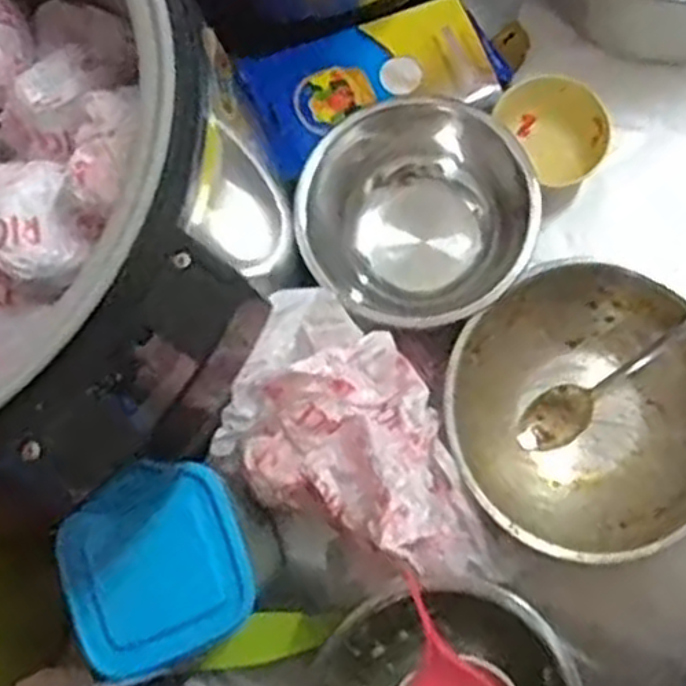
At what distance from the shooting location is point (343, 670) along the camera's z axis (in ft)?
2.203

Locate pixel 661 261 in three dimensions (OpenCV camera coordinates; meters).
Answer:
(0.250, -0.063, 0.713)

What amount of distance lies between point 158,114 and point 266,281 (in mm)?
206

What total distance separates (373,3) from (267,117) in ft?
0.460

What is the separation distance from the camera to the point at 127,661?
55.8 cm

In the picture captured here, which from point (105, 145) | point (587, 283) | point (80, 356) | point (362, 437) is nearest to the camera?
point (80, 356)

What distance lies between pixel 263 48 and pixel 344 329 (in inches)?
10.41

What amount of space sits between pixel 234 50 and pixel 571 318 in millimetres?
330

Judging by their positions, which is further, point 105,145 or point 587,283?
point 587,283

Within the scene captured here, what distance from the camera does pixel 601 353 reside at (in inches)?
27.21

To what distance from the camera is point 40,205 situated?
52.5cm

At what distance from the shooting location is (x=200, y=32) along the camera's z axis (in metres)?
0.473

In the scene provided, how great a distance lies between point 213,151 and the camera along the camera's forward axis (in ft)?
1.526

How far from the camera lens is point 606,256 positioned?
2.382 feet

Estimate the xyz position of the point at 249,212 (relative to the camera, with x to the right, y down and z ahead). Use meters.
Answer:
(-0.060, -0.086, 0.614)

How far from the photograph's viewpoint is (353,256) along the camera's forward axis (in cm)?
71.2

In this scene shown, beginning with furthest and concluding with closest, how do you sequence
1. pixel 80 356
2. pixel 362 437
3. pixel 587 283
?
1. pixel 587 283
2. pixel 362 437
3. pixel 80 356

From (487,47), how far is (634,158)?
0.497 ft

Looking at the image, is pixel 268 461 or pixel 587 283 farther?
pixel 587 283

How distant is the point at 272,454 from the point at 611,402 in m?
0.262

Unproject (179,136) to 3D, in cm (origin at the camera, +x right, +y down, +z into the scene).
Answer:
(-7.5, -9.7, 43.7)

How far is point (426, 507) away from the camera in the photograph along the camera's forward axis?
0.561 meters
